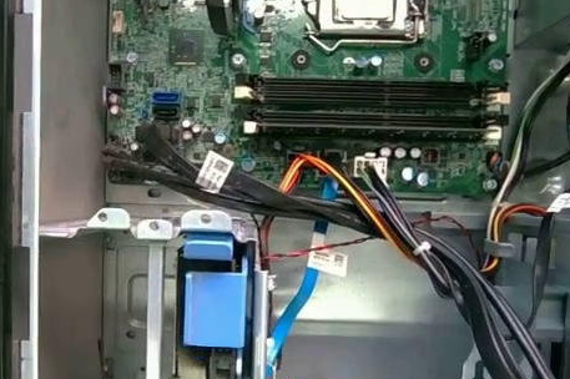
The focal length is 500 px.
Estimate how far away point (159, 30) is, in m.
0.31
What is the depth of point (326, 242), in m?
0.32
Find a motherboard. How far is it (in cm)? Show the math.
Pixel: (339, 39)
Endpoints: (110, 48), (506, 58)
Size in the image = sqrt((506 - 110)**2 + (58 - 48)**2) = 396 px
Actual size ~ 24.3 cm
Depth = focal length * actual size / size in the image = 500 * 24.3 / 396 = 30.7 cm
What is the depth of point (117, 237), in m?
0.33
